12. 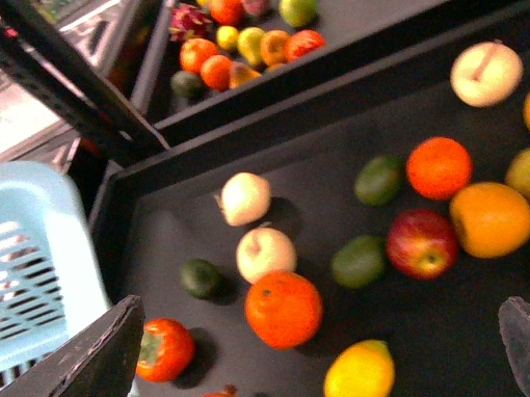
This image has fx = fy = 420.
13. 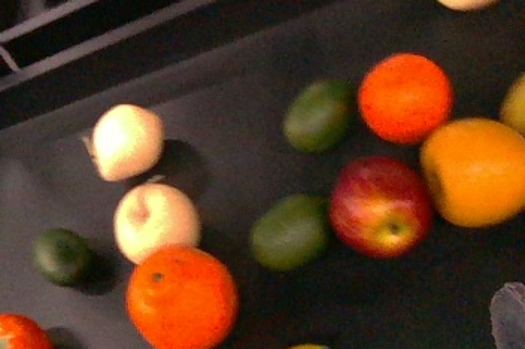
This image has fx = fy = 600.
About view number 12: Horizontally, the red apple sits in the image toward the right.
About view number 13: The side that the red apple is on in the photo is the right.
